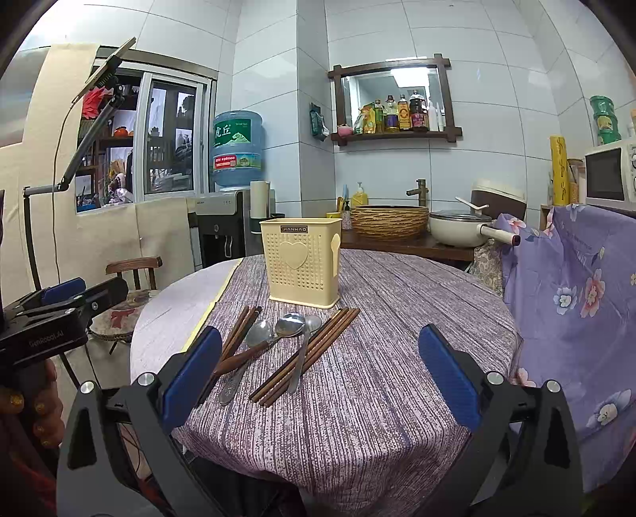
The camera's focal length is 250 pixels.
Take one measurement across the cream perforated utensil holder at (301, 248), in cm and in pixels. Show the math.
True span ≈ 15.9 cm
Edge pixels: (298, 304), (301, 218)
Apparent span = √((301 − 298)² + (304 − 218)²) = 86 px
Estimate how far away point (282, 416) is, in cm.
19.6
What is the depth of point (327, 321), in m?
0.373
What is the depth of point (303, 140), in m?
1.131
